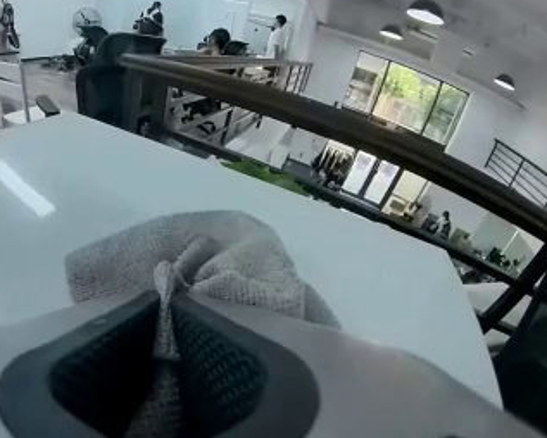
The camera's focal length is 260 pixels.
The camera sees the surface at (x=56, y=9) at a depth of 3139 millimetres.
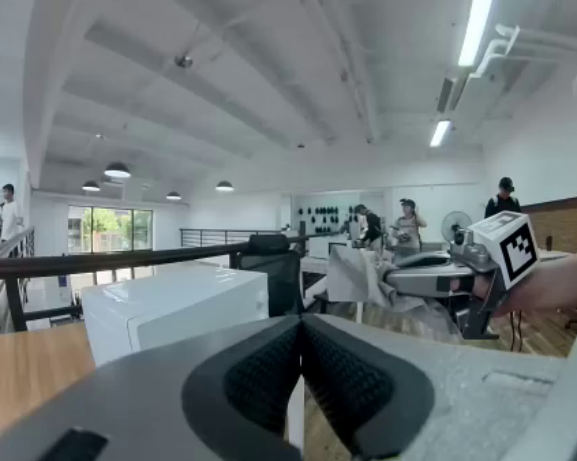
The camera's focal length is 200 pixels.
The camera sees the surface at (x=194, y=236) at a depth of 6444 millimetres.
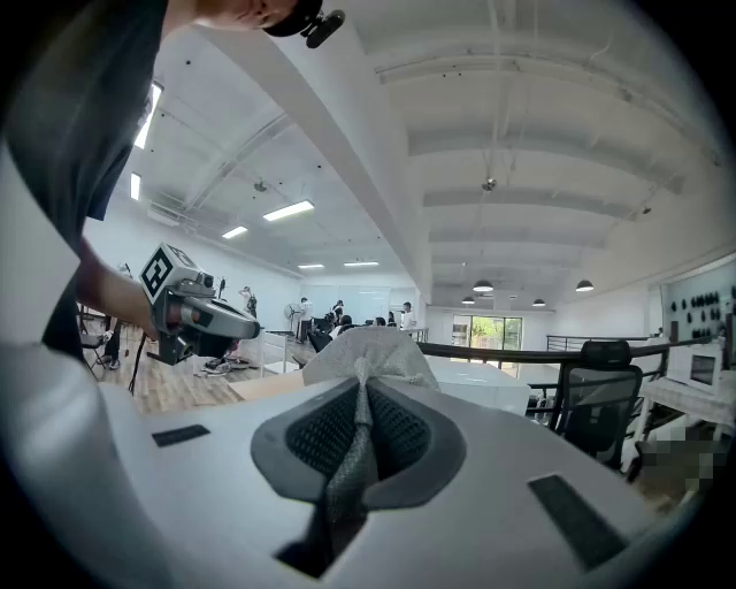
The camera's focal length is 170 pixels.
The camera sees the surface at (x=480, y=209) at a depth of 3132 millimetres.
